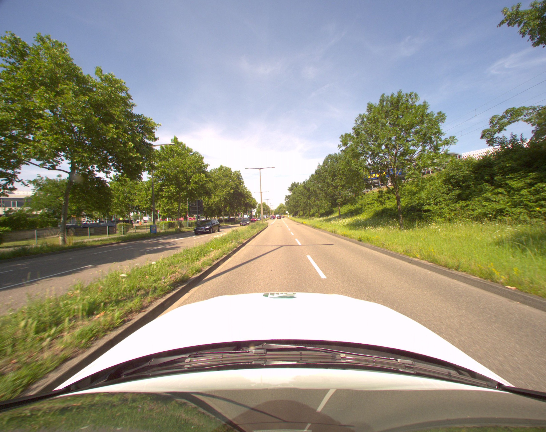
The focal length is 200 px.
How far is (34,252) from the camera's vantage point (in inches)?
439

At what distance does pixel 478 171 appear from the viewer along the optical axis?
15.1m

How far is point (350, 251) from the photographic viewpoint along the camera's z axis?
858cm

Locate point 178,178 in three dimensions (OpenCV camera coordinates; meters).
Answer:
(-12.45, -4.56, 25.84)

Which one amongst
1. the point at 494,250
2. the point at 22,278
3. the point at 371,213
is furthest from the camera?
the point at 371,213

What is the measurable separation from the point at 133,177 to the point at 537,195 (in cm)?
2366

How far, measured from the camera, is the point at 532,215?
371 inches

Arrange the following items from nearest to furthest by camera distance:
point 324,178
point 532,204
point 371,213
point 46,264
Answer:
point 46,264 → point 532,204 → point 371,213 → point 324,178

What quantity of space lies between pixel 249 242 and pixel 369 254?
7.00 metres

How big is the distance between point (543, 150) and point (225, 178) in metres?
49.5

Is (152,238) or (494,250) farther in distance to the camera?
(152,238)

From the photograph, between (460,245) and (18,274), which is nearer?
(460,245)

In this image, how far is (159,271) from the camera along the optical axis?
4846mm

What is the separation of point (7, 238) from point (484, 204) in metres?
35.6

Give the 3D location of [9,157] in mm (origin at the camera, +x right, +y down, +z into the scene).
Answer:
(-16583, -3511, 12685)

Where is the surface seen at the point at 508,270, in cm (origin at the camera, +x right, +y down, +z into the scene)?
(454, 107, 400)

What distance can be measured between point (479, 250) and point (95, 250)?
18.6 metres

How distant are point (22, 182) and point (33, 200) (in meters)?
20.2

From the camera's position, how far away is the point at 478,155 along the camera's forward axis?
1685 centimetres

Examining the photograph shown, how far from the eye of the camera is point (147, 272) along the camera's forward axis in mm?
4854

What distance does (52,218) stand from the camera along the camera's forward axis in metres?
26.7

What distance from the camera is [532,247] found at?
5965 millimetres

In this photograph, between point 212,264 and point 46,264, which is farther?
point 46,264
